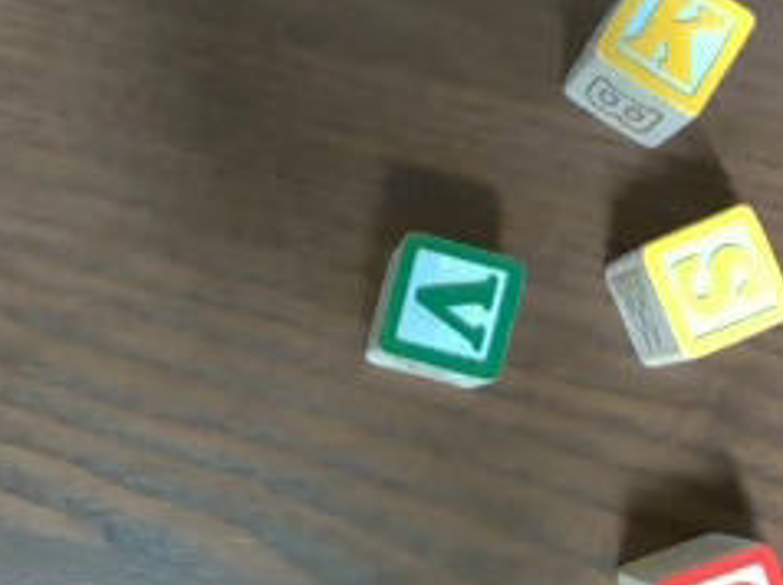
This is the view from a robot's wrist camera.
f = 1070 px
The range from the camera to the yellow cube at pixel column 695, row 287 is 0.259 m.
Edge to edge, the yellow cube at pixel column 695, row 287 spans 0.039 m.
Looking through the camera, the yellow block at pixel column 676, row 34 is about 0.260 m away.
